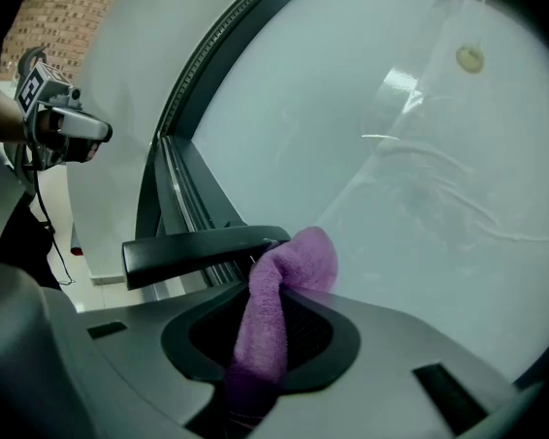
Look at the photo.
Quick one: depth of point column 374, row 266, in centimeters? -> 12 cm
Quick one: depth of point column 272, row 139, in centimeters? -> 19 cm
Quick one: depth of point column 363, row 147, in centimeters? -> 12 cm
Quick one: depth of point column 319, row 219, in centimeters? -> 15 cm
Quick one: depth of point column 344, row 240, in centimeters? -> 14 cm
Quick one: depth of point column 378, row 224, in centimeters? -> 12 cm
